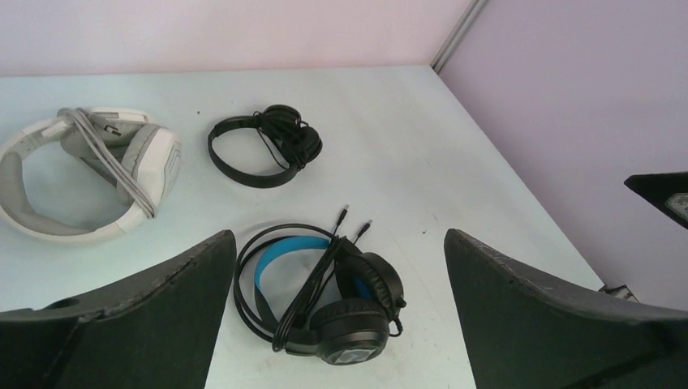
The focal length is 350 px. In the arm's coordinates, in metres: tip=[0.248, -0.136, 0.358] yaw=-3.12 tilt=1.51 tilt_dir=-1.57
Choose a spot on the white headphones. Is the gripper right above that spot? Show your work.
White headphones: pixel (127, 147)
Where the gripper would land: (246, 370)
Gap right in the image ~ -0.193 m
Gap up in the image ~ 0.229 m
Image right, in the arm's axes = (cos(yaw), sin(yaw)) = (cos(-3.12), sin(-3.12)) = (-1.000, -0.022)
Image up, in the arm's axes = (-sin(yaw), cos(yaw)) = (0.022, -1.000)
Move = gap right * image right + gap up * image up = -0.193 * (-1.000, -0.022) + 0.229 * (0.022, -1.000) = (0.198, -0.225) m
New position = tip + move = (0.248, -0.136) + (0.198, -0.225) = (0.446, -0.361) m
Distance to move = sqrt(0.198**2 + (-0.225)**2) = 0.300 m
Lined up (within 0.02 m)? 0.300 >= 0.02, so no
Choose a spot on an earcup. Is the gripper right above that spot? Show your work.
Earcup: pixel (352, 307)
Where the gripper would land: (246, 370)
Gap right in the image ~ 0.102 m
Gap up in the image ~ 0.060 m
Image right, in the arm's axes = (cos(yaw), sin(yaw)) = (cos(-3.12), sin(-3.12)) = (-1.000, -0.022)
Image up, in the arm's axes = (-sin(yaw), cos(yaw)) = (0.022, -1.000)
Move = gap right * image right + gap up * image up = 0.102 * (-1.000, -0.022) + 0.060 * (0.022, -1.000) = (-0.101, -0.062) m
New position = tip + move = (0.248, -0.136) + (-0.101, -0.062) = (0.147, -0.198) m
Distance to move = sqrt((-0.101)**2 + (-0.062)**2) = 0.119 m
Lined up (within 0.02 m)? 0.119 >= 0.02, so no
